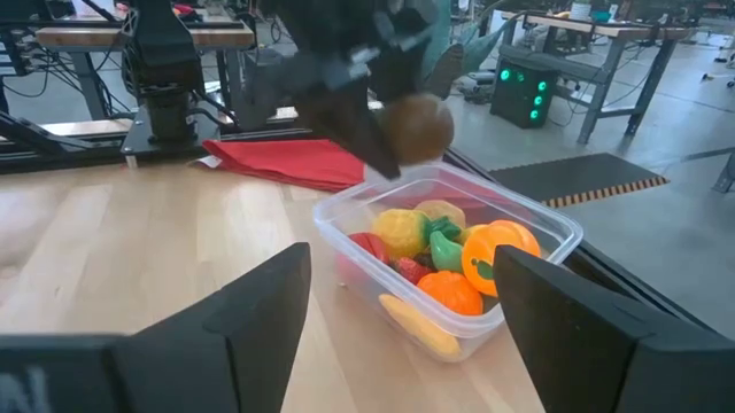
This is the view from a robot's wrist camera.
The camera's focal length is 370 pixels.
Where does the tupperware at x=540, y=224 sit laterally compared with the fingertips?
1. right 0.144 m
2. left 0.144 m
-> 1
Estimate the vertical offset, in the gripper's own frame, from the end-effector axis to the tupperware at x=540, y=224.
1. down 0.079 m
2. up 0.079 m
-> 1
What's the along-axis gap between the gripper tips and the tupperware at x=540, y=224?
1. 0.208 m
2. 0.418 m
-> 1
